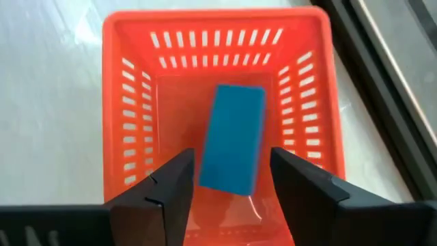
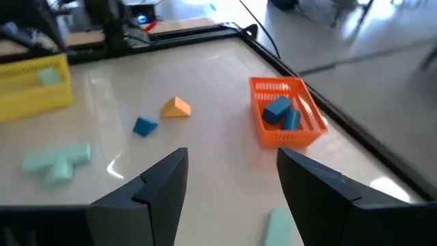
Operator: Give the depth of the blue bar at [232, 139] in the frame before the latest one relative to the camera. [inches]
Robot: Estimated at 5 in.
